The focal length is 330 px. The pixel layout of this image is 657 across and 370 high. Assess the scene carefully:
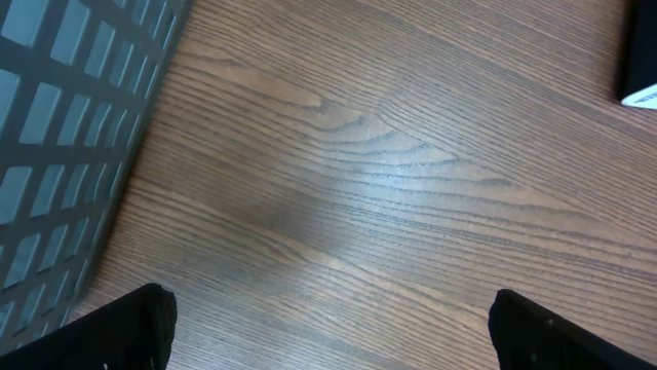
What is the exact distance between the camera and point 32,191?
150 mm

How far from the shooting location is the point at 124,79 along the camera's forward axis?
7.54 inches

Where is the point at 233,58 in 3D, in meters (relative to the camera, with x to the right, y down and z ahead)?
(-0.081, -0.108, 0.280)

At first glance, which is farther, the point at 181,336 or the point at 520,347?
the point at 181,336

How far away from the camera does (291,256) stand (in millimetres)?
292

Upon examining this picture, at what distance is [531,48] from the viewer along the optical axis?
0.299 metres

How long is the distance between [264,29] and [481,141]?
214 mm

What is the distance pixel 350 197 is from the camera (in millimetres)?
293

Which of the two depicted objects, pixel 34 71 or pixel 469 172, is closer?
pixel 34 71

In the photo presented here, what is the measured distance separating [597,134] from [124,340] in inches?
15.22

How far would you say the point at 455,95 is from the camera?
29.6 cm

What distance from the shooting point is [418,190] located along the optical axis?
0.977 feet

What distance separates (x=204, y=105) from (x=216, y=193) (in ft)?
0.246

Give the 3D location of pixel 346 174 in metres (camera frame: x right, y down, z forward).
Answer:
(0.015, -0.010, 0.292)

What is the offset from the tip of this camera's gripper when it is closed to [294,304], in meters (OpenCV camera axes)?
(-0.030, 0.071, 0.199)

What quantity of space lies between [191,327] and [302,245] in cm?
12.0

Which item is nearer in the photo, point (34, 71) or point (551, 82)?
point (34, 71)

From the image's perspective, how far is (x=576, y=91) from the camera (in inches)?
11.99

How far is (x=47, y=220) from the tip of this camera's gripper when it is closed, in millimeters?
163

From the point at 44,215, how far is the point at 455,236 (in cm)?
29.3

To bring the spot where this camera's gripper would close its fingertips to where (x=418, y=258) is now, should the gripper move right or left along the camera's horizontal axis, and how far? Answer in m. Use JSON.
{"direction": "right", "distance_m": 0.081}

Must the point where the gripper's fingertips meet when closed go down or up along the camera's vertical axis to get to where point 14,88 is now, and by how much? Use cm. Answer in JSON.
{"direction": "up", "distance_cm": 6.9}

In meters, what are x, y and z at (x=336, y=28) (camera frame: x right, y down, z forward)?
(0.006, -0.135, 0.285)

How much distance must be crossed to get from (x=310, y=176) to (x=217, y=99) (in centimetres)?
10.2

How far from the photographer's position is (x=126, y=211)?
10.99 inches

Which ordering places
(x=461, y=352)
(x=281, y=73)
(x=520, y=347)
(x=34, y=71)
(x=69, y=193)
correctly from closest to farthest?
1. (x=520, y=347)
2. (x=34, y=71)
3. (x=69, y=193)
4. (x=281, y=73)
5. (x=461, y=352)

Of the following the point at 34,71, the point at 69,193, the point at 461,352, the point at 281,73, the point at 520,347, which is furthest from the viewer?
the point at 461,352
